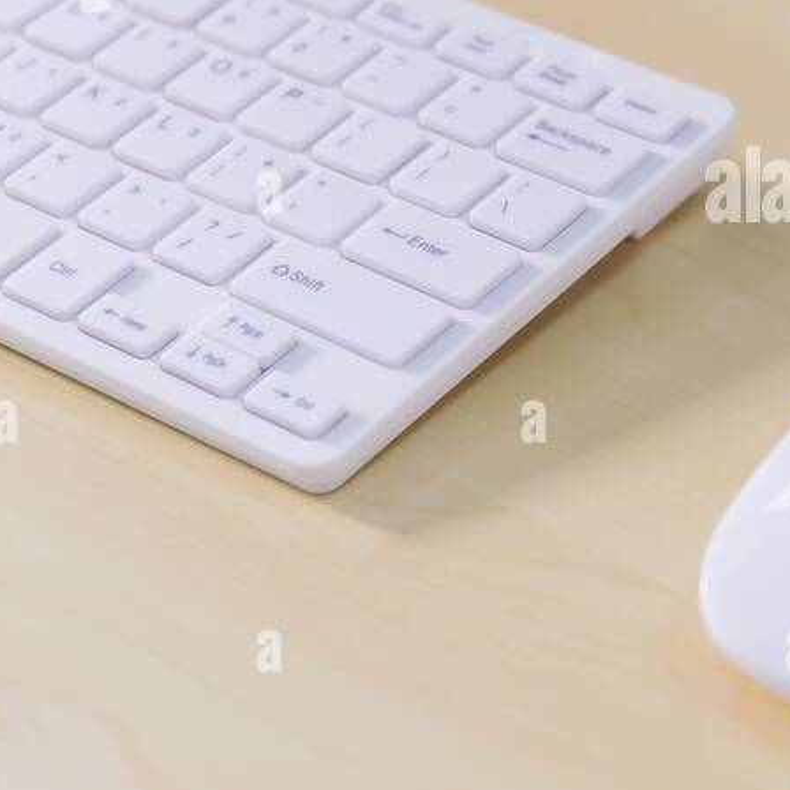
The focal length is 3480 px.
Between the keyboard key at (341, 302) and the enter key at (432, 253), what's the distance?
0.8 inches
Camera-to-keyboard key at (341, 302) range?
25.5 inches
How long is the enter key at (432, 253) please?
1.2 inches
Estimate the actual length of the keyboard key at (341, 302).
1.5 inches
